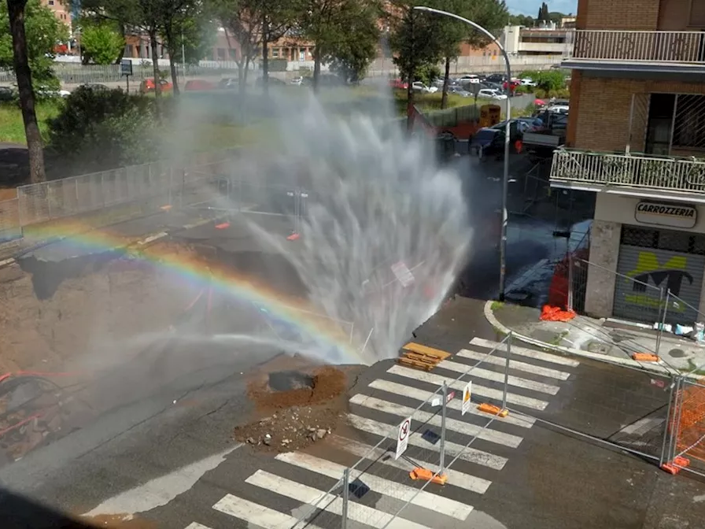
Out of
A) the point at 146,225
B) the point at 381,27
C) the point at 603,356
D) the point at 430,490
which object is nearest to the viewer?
the point at 430,490

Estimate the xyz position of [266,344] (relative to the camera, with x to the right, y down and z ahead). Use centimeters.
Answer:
(-236, 219, 2130)

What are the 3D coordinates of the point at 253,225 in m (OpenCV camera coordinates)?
(-3.46, -1.36, 27.18)

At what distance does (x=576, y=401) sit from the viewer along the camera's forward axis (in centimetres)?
1621

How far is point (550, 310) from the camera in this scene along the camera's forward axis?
21.0 m

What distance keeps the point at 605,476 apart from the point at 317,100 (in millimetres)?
39061

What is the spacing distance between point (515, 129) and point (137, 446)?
40.6 meters

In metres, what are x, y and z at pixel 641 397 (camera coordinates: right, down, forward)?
(6.13, 2.81, 16.56)

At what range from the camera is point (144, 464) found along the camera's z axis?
13247 mm

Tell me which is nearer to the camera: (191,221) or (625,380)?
(625,380)

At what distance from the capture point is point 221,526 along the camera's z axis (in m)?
11.5

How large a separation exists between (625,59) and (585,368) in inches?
296

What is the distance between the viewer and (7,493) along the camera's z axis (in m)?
12.3

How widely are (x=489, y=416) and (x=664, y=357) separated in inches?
218

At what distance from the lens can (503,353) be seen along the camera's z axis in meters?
19.0

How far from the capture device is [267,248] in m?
25.1

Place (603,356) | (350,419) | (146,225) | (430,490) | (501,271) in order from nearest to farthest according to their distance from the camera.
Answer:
(430,490) → (350,419) → (603,356) → (501,271) → (146,225)

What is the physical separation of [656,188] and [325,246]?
11.0 m

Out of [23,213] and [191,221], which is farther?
[191,221]

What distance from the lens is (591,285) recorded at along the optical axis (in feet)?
68.1

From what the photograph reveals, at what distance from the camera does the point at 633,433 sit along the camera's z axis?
14.9m

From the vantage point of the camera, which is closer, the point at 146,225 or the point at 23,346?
the point at 23,346

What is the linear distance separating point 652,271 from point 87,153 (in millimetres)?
20946
